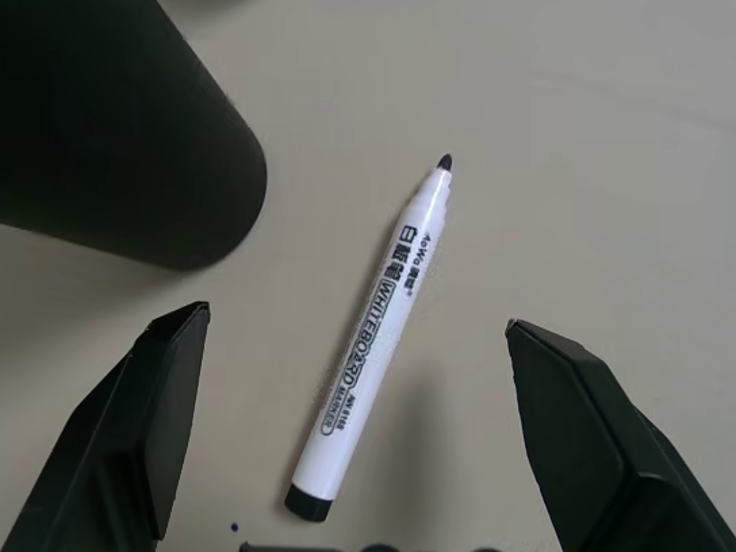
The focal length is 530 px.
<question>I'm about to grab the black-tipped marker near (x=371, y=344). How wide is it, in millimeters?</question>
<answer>14 millimeters</answer>
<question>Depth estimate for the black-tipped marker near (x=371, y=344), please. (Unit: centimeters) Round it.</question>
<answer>16 centimeters</answer>
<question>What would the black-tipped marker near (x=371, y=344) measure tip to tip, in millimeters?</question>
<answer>120 millimeters</answer>
